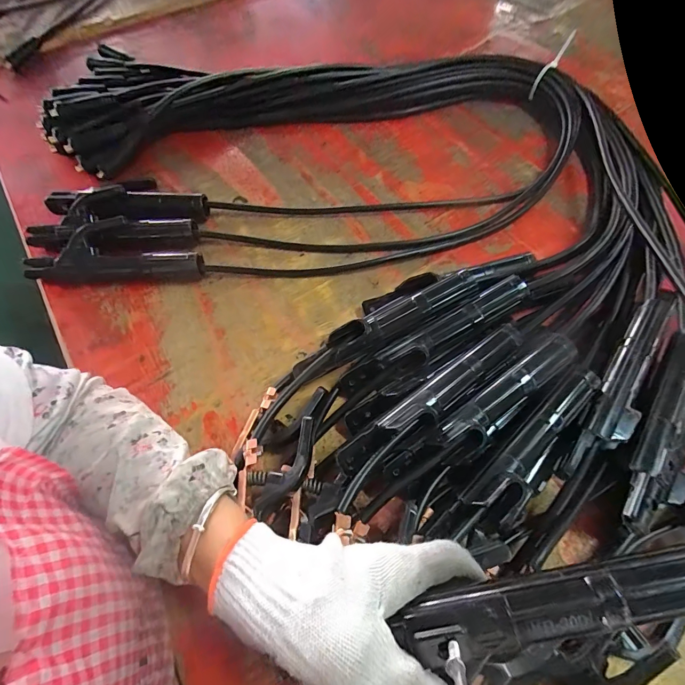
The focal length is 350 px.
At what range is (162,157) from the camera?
1.592 feet

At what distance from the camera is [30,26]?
0.60 metres

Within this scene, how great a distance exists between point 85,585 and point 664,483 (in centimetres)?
38.1

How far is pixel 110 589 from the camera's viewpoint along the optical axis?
0.18m

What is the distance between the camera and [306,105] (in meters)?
0.51

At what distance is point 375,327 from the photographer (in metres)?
0.33

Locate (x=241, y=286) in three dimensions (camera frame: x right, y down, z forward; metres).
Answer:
(-0.116, -0.064, 0.407)

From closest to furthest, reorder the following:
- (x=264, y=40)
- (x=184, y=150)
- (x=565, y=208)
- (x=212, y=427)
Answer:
(x=212, y=427) < (x=565, y=208) < (x=184, y=150) < (x=264, y=40)

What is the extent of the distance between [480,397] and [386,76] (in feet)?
1.48

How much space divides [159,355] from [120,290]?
0.334 ft

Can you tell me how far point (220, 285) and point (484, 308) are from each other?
28.6 cm

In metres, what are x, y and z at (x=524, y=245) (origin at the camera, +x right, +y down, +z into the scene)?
(0.225, -0.120, 0.436)

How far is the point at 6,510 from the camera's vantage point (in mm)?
165

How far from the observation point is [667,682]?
25.4 cm

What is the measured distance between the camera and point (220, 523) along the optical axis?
0.20m

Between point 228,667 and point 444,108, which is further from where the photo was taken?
point 444,108

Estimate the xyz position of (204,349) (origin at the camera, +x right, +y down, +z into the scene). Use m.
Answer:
(-0.145, 0.007, 0.370)

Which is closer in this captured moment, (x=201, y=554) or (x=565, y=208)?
(x=201, y=554)

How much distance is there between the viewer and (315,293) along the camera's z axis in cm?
40.2

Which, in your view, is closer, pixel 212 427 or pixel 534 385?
pixel 534 385

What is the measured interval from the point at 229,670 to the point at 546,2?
1.10 meters

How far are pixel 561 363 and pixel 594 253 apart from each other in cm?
16.8

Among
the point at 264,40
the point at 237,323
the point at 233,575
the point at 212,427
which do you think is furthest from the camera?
the point at 264,40
